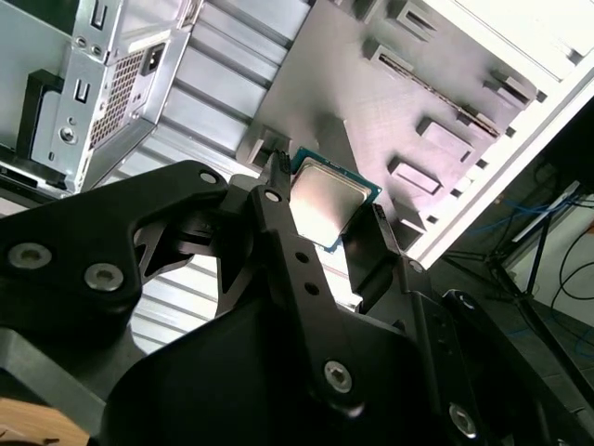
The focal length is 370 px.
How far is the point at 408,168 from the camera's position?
36.9 cm

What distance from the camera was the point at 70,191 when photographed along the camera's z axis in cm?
21.4

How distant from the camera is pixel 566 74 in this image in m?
0.336

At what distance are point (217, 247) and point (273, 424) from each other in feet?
0.200

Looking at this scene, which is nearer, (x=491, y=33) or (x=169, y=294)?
(x=491, y=33)

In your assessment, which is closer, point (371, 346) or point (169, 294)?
point (371, 346)

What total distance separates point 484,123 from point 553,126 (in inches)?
3.63

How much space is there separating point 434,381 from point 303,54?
1.009 feet

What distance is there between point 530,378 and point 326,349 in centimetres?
6.4

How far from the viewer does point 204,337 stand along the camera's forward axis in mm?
66

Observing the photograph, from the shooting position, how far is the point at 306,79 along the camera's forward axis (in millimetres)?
334

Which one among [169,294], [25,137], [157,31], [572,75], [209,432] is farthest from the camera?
[169,294]

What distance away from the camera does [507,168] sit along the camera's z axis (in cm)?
38.7

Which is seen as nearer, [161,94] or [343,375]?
[343,375]

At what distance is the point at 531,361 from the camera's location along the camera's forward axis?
184.5cm

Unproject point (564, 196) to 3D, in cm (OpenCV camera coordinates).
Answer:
(79.2, -7.2, 107.2)

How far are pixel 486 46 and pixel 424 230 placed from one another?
176 mm

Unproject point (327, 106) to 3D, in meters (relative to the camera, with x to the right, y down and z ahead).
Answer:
(0.029, -0.108, 0.346)

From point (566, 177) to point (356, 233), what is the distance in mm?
1445

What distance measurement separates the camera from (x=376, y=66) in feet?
1.071

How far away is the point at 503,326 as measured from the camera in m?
1.694

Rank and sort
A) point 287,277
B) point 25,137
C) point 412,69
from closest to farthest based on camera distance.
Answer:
point 287,277, point 25,137, point 412,69

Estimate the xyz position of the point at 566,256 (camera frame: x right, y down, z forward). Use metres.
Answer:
(0.995, 0.132, 1.336)
